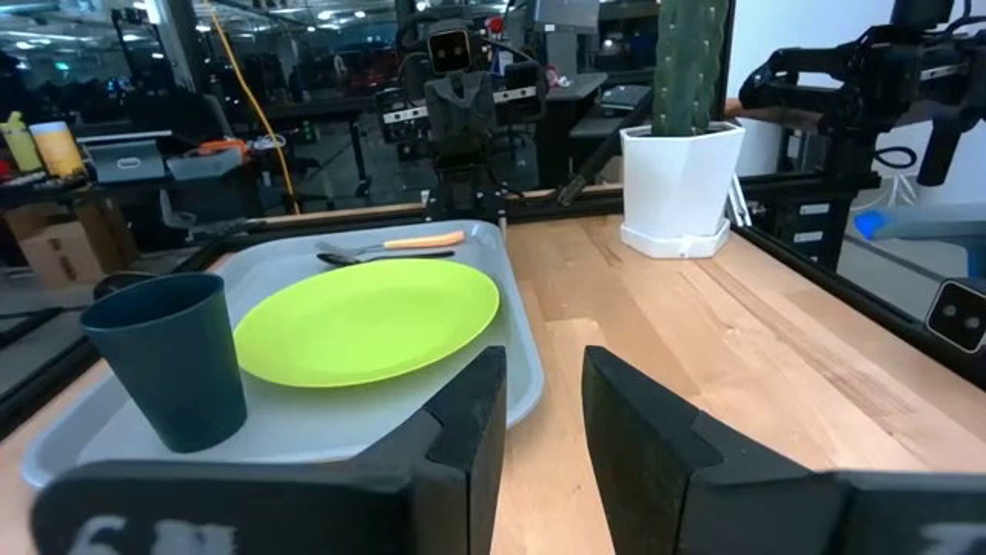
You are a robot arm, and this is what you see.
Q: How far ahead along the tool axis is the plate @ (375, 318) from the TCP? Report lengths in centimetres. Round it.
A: That'd be 35 centimetres.
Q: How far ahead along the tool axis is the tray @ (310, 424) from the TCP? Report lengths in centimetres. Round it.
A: That'd be 20 centimetres.
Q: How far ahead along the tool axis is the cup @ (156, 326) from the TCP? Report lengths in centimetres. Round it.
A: That'd be 17 centimetres.
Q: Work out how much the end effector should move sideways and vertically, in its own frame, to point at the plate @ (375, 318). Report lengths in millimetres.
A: It's 132 millimetres left and 146 millimetres down in the gripper's frame.
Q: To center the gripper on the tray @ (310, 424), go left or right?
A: Hmm, left.
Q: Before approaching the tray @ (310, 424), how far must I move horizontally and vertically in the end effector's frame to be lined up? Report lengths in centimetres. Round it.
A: To center the tray @ (310, 424) on the tool axis, the gripper moves 15 centimetres left and 16 centimetres down.
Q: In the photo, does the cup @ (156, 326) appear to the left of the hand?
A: yep
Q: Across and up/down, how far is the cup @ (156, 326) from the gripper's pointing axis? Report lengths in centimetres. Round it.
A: The sideways and vertical offset from the gripper's axis to the cup @ (156, 326) is 21 centimetres left and 7 centimetres down.
